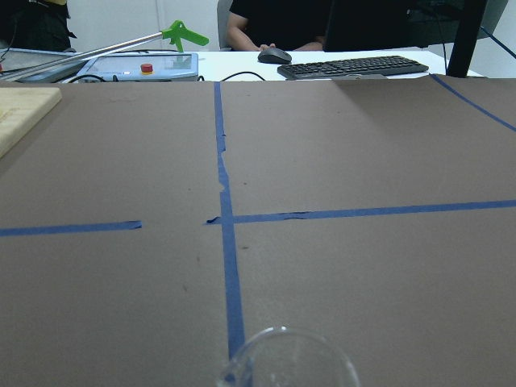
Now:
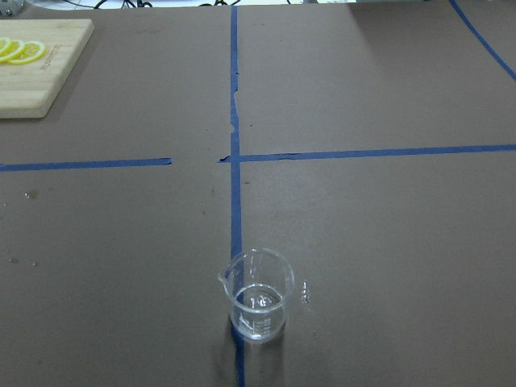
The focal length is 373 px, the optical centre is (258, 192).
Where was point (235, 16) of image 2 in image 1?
[218, 89]
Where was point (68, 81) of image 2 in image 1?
[19, 143]
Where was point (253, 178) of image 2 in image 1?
[253, 242]
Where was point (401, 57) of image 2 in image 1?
[401, 121]
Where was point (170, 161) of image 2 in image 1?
[139, 225]
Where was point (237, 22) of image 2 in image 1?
[221, 93]
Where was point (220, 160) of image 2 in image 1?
[207, 222]
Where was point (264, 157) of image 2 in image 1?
[265, 217]
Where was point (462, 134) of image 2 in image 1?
[496, 188]
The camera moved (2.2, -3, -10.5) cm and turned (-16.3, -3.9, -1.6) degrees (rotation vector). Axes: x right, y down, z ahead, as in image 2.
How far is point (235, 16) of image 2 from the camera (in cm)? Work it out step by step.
In image 1: (218, 89)
Lens distortion: small
Corrected for the turn = (218, 89) rotated by (16.3, 3.9, 1.6) degrees = (245, -39)
Parallax in y = -39 - 16 = -55 px
Pixels from centre = -39 - 192 = -231 px
Depth = (focal length × move down - pixels from centre × move ahead) / parallax = (373 × (-3) - (-231) × (-10.5)) / (-55) = (-1119 - 2425.5) / (-55) = -3544.5 / (-55) = 64.4 cm
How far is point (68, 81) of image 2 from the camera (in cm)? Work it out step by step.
In image 1: (19, 143)
Lens distortion: small
Corrected for the turn = (19, 143) rotated by (16.3, 3.9, 1.6) degrees = (38, 25)
Parallax in y = 25 - 81 = -56 px
Pixels from centre = 25 - 192 = -167 px
Depth = (focal length × move down - pixels from centre × move ahead) / parallax = (373 × (-3) - (-167) × (-10.5)) / (-56) = (-1119 - 1753.5) / (-56) = -2872.5 / (-56) = 51.3 cm
